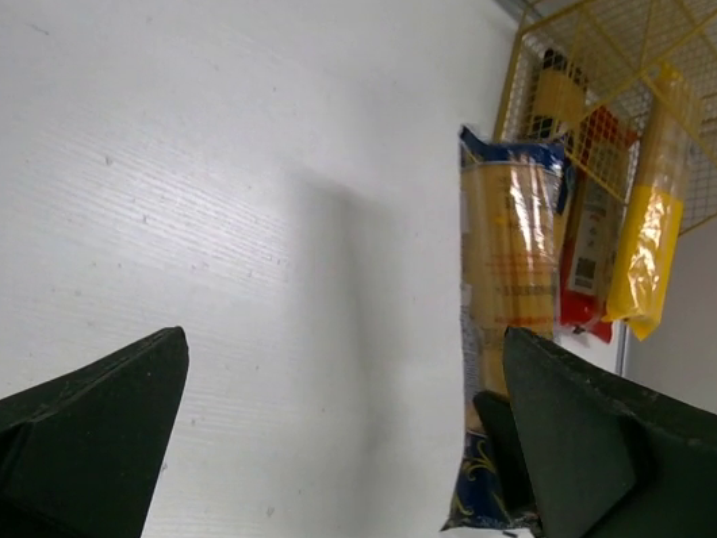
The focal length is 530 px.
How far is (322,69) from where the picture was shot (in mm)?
434

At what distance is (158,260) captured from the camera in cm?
34.7

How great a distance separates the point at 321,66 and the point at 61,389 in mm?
385

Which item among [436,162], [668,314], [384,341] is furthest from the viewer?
[668,314]

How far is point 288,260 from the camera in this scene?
15.95 inches

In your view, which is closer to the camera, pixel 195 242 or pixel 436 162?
pixel 195 242

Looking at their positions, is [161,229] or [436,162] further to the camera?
[436,162]

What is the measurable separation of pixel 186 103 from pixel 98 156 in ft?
0.23

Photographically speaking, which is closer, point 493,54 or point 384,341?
point 384,341

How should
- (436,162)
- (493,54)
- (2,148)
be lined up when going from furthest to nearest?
(493,54), (436,162), (2,148)

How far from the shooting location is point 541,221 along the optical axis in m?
0.36

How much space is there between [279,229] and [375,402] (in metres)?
0.17

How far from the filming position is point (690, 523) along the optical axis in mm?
64

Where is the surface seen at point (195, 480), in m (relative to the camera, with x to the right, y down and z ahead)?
(-0.110, 0.143, 0.352)

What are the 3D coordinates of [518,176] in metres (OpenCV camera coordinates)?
(0.109, -0.063, 0.361)

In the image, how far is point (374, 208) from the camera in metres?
0.46

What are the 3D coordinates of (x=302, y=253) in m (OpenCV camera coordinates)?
(-0.044, -0.012, 0.413)

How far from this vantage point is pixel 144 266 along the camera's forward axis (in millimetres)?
342

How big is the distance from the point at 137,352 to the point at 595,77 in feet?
2.21

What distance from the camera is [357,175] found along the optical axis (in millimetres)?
450

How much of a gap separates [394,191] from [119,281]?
0.796 feet

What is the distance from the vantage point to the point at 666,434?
0.236 feet
